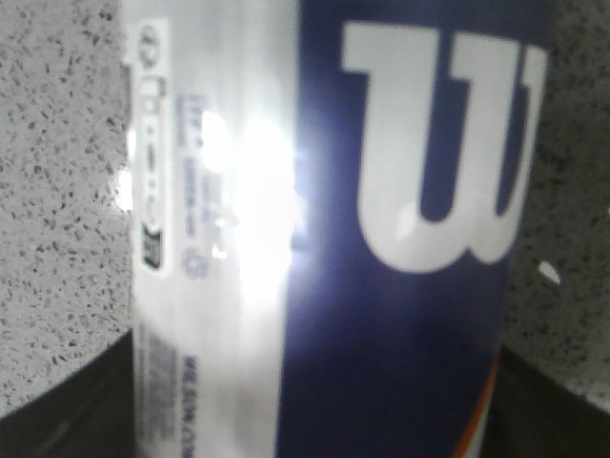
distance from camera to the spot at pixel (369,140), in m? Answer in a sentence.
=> It's 0.062 m away.
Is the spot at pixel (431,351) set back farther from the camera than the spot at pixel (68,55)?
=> no
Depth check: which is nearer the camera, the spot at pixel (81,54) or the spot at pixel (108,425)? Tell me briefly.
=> Looks like the spot at pixel (108,425).
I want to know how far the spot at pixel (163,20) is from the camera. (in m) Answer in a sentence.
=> Its depth is about 0.064 m.
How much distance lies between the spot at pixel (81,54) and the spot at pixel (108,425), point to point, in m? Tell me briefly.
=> Close to 0.105 m.
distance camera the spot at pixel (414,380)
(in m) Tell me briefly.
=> Roughly 0.073 m from the viewpoint.
